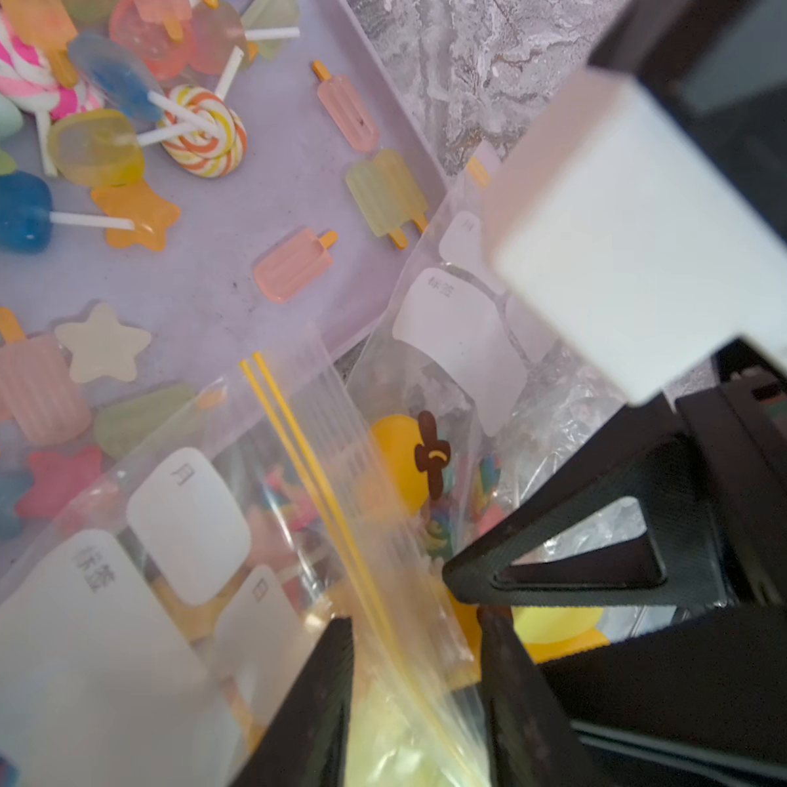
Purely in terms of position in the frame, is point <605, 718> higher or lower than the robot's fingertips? lower
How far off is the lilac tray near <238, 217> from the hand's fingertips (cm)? 13.5
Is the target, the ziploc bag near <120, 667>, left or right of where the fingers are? left
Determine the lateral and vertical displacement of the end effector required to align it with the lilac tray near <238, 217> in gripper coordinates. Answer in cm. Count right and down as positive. -6.2, -6.8
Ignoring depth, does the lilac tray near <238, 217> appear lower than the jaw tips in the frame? no
